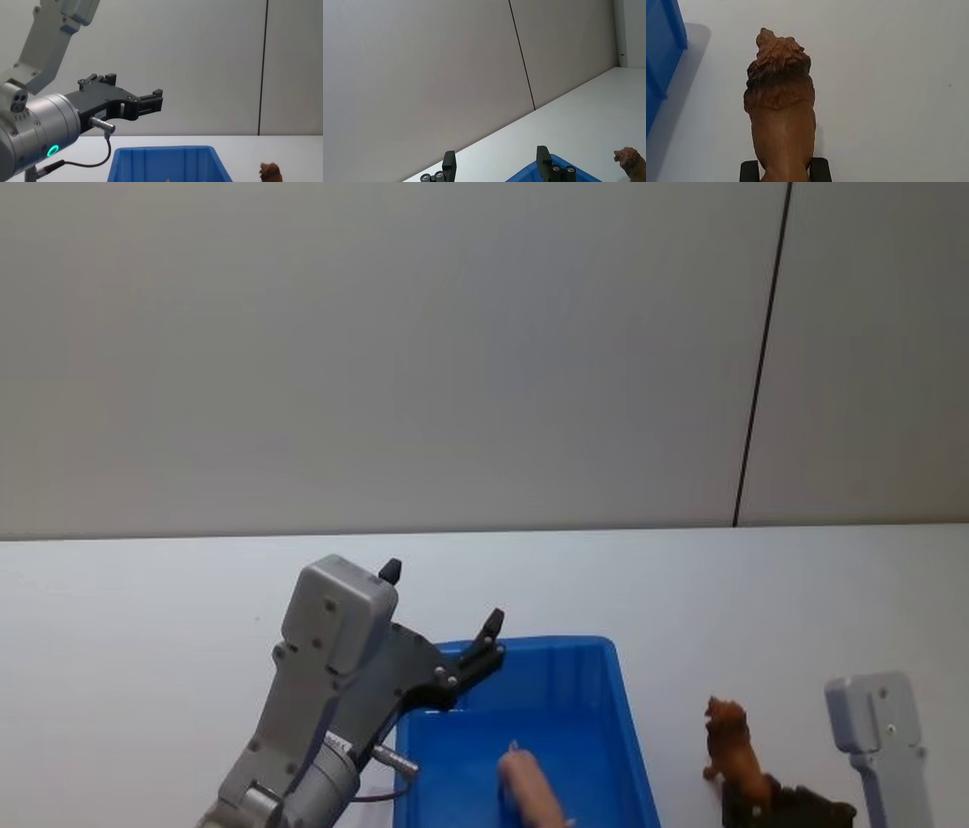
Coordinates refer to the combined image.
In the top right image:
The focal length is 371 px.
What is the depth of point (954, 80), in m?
0.242
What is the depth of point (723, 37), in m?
0.282
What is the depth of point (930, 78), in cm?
24.5
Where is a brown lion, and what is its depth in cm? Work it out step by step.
Pixel: (779, 103)
Edges: (752, 138), (815, 138)
Apparent span = 815 - 752 = 63 px
True span ≈ 2.8 cm
Depth = focal length * true span / apparent span = 371 * 2.8 / 63 = 16.5 cm
